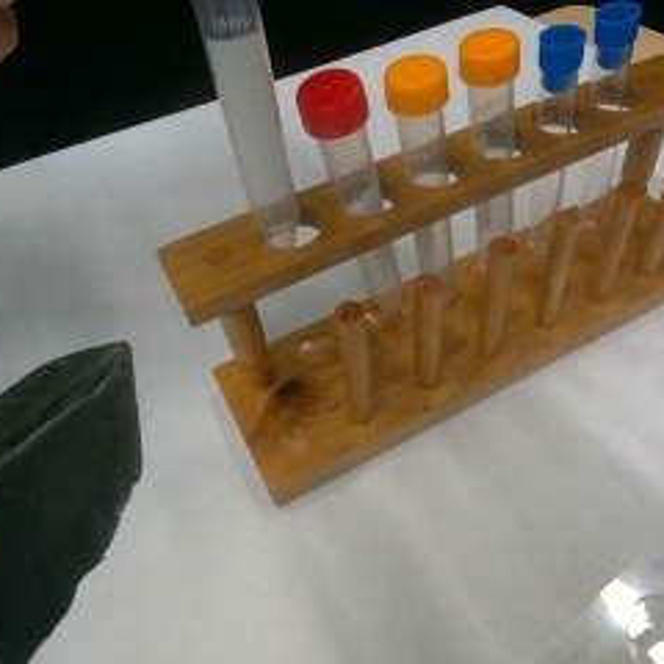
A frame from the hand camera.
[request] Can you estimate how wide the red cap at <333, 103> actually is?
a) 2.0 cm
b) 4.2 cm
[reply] a
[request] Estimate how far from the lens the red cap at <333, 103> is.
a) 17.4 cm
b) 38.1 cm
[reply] a
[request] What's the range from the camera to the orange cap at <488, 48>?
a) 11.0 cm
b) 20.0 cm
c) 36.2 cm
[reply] b
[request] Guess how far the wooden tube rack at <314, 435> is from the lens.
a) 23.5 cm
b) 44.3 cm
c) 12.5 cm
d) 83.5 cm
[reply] a
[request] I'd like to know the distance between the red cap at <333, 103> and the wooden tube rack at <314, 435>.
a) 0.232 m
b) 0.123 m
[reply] b
